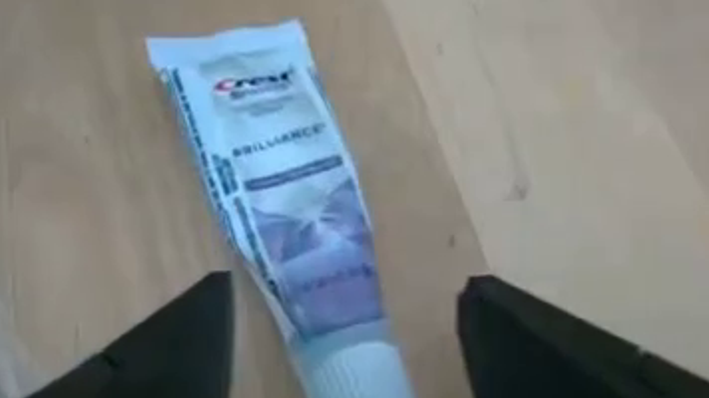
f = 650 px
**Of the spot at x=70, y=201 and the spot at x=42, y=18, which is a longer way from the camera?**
spot at x=42, y=18

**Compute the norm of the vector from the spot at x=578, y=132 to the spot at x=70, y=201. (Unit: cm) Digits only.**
10.9

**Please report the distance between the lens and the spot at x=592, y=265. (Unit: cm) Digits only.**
13.1

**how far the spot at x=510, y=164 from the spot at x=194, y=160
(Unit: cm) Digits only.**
6.7

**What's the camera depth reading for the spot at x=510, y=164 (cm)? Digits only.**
14.0

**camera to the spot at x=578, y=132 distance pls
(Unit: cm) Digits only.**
14.4

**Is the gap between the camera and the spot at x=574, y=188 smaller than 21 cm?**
yes

